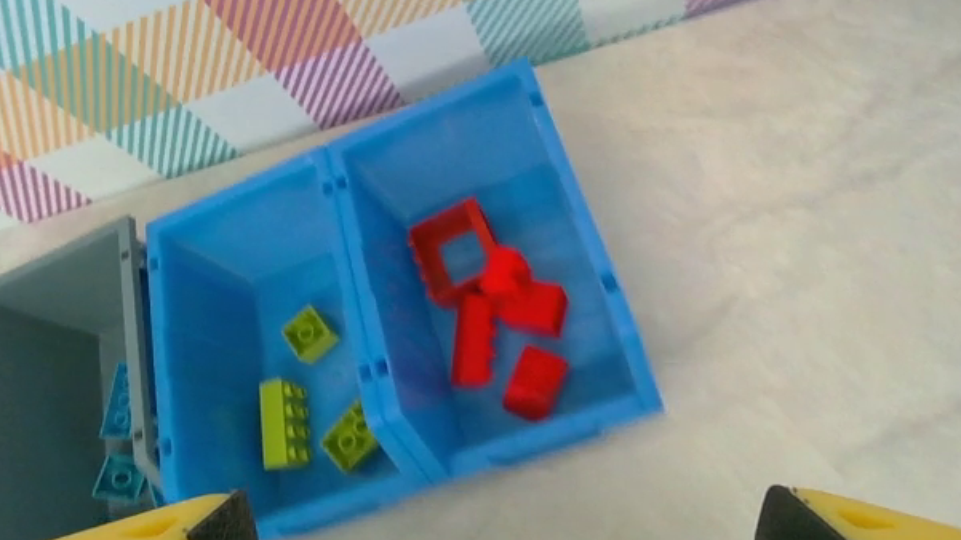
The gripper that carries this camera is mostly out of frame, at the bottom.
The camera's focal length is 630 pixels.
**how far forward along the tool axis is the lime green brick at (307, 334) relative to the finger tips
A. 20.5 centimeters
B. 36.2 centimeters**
B

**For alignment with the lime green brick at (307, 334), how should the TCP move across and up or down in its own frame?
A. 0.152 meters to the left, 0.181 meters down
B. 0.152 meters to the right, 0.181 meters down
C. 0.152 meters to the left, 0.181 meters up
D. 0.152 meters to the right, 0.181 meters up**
A

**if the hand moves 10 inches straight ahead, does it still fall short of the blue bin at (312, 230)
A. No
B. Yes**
B

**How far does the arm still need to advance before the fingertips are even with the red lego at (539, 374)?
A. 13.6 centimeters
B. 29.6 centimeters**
B

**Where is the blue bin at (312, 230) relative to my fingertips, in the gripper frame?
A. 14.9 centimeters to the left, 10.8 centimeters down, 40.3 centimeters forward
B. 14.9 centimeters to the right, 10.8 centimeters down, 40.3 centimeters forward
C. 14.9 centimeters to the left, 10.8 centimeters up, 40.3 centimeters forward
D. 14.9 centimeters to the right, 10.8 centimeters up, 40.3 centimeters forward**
A

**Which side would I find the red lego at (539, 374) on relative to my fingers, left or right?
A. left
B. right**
B

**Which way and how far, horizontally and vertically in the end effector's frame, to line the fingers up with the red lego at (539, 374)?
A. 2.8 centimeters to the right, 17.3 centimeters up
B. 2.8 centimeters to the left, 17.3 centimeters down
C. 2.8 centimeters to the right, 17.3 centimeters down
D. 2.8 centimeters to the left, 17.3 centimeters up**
C

